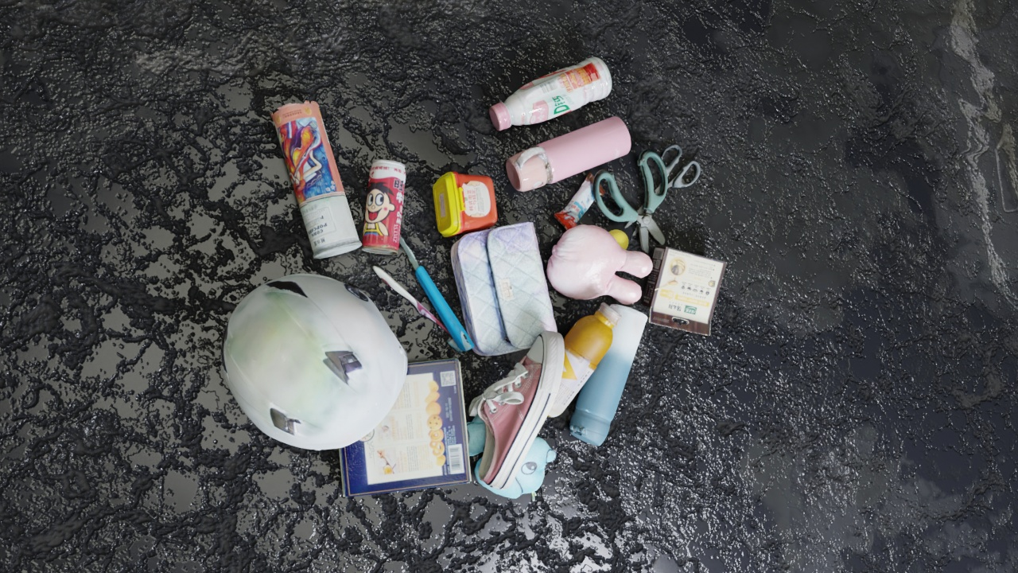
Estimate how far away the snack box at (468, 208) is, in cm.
110.0
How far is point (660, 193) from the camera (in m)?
1.219
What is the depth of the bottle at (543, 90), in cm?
115.6
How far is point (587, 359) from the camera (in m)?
1.080
